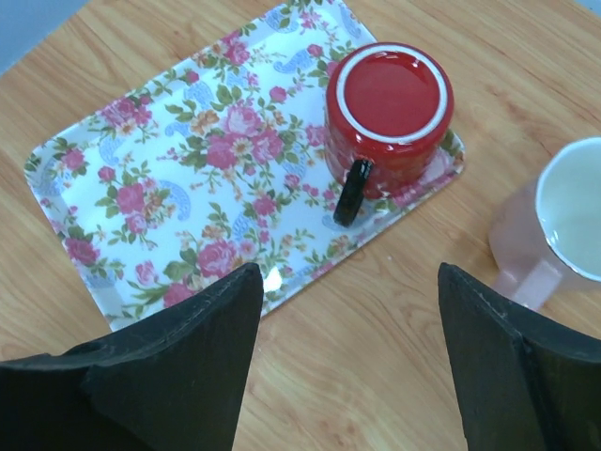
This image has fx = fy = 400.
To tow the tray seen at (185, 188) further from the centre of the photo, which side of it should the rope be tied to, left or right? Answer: left
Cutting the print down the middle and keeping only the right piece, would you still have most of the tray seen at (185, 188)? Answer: no
